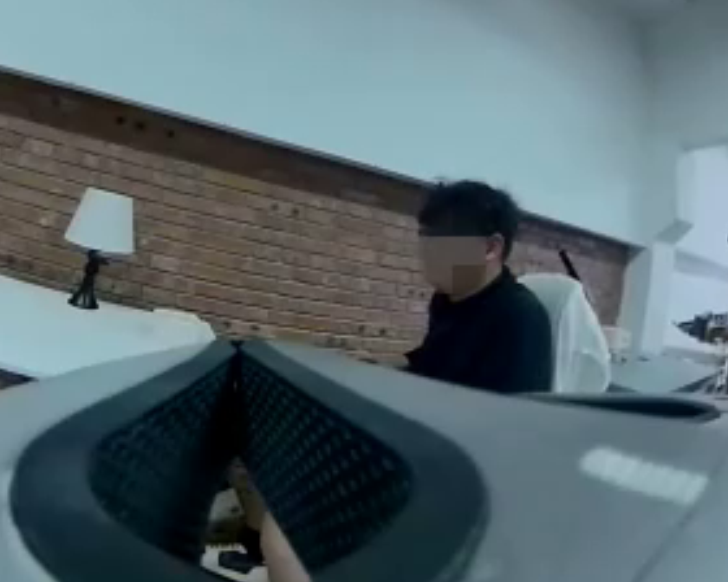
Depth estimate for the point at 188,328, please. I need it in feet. 3.7 feet.
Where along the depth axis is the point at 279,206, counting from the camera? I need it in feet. 4.7 feet.
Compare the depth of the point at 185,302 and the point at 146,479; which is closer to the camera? The point at 146,479.
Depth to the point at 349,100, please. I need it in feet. 4.5 feet.
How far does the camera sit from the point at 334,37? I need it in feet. 4.2 feet.
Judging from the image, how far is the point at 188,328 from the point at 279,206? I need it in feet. 1.9 feet.
